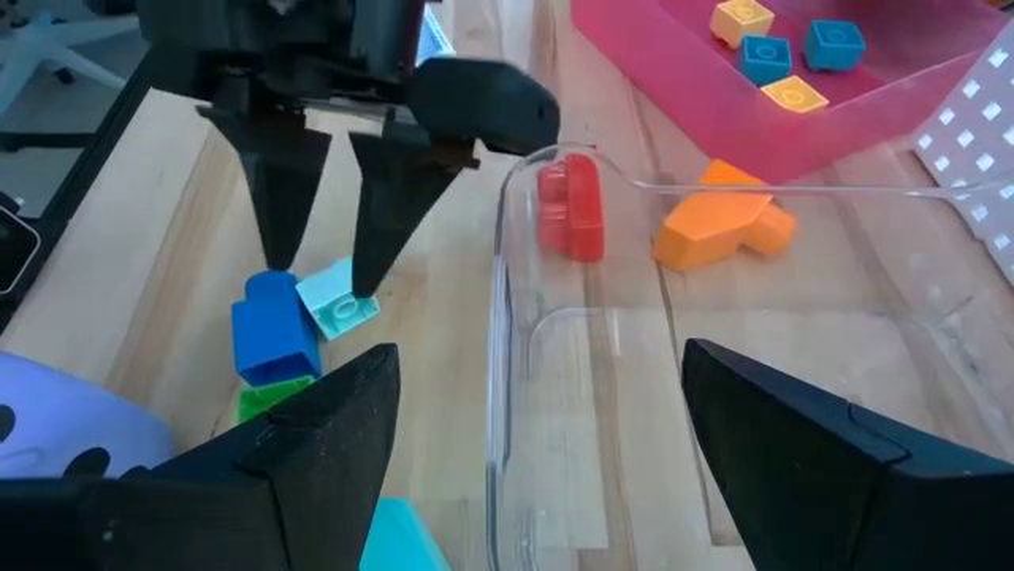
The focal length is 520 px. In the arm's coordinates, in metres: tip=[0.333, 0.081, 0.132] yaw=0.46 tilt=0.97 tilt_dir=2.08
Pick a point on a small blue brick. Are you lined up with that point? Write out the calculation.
Small blue brick: pixel (276, 351)
Going straight down, the gripper lands at: (551, 514)
Gap right in the image ≈ -0.122 m
Gap up in the image ≈ 0.064 m
Image right, in the arm's axes = (cos(yaw), sin(yaw)) = (cos(0.46), sin(0.46)) = (0.896, 0.444)
Image up, in the arm's axes = (-sin(yaw), cos(yaw)) = (-0.444, 0.896)
Move = gap right · image right + gap up · image up = -0.122 · (0.896, 0.444) + 0.064 · (-0.444, 0.896) = (-0.138, 0.003) m
New position = tip + move = (0.333, 0.081) + (-0.138, 0.003) = (0.195, 0.084) m
Distance to move = √((-0.138)² + 0.003²) = 0.138 m
Lined up (within 0.02 m)? 0.138 ≥ 0.02, so no
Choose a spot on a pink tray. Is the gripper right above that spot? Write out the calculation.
Pink tray: pixel (927, 34)
Going straight down, the gripper lands at: (551, 514)
Gap right in the image ≈ 0.274 m
Gap up in the image ≈ 0.296 m
Image right, in the arm's axes = (cos(yaw), sin(yaw)) = (cos(0.46), sin(0.46)) = (0.896, 0.444)
Image up, in the arm's axes = (-sin(yaw), cos(yaw)) = (-0.444, 0.896)
Move = gap right · image right + gap up · image up = 0.274 · (0.896, 0.444) + 0.296 · (-0.444, 0.896) = (0.114, 0.387) m
New position = tip + move = (0.333, 0.081) + (0.114, 0.387) = (0.447, 0.468) m
Distance to move = √(0.114² + 0.387²) = 0.403 m
Lined up (within 0.02 m)? 0.403 ≥ 0.02, so no
